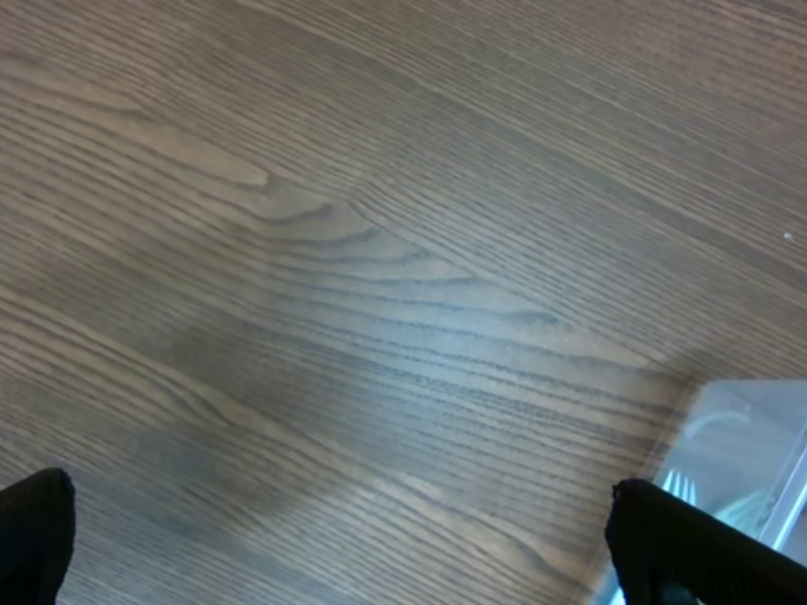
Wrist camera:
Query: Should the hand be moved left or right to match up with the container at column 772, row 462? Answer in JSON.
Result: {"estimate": "right"}
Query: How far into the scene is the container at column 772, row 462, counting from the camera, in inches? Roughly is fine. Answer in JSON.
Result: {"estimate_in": 9}
